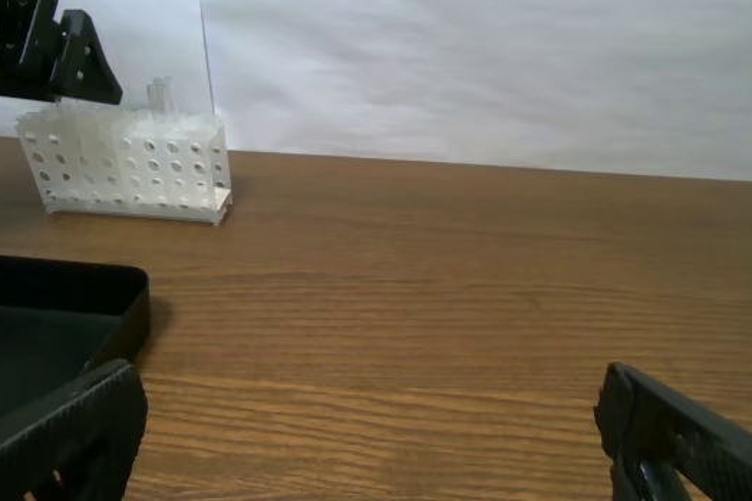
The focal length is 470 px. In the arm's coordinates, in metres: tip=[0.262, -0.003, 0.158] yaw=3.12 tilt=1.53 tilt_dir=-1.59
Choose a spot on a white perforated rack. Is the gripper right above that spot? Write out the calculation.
White perforated rack: pixel (124, 162)
Going straight down, the gripper lands: below the image
Error right in the image ≈ -0.234 m
Error up in the image ≈ 0.341 m
Image right, in the arm's axes = (cos(yaw), sin(yaw)) = (cos(3.12), sin(3.12)) = (-1.000, 0.022)
Image up, in the arm's axes = (-sin(yaw), cos(yaw)) = (-0.022, -1.000)
Move = error right × image right + error up × image up = -0.234 × (-1.000, 0.022) + 0.341 × (-0.022, -1.000) = (0.226, -0.346) m
New position = tip + move = (0.262, -0.003) + (0.226, -0.346) = (0.488, -0.349) m
Length of the move = √(0.226² + (-0.346)²) = 0.413 m
Lined up (within 0.02 m)? 0.413 ≥ 0.02, so no
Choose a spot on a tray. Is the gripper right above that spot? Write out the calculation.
Tray: pixel (22, 320)
Going straight down, the gripper lands: below the image
Error right in the image ≈ -0.248 m
Error up in the image ≈ 0.186 m
Image right, in the arm's axes = (cos(yaw), sin(yaw)) = (cos(3.12), sin(3.12)) = (-1.000, 0.022)
Image up, in the arm's axes = (-sin(yaw), cos(yaw)) = (-0.022, -1.000)
Move = error right × image right + error up × image up = -0.248 × (-1.000, 0.022) + 0.186 × (-0.022, -1.000) = (0.244, -0.191) m
New position = tip + move = (0.262, -0.003) + (0.244, -0.191) = (0.506, -0.194) m
Length of the move = √(0.244² + (-0.191)²) = 0.310 m
Lined up (within 0.02 m)? 0.310 ≥ 0.02, so no
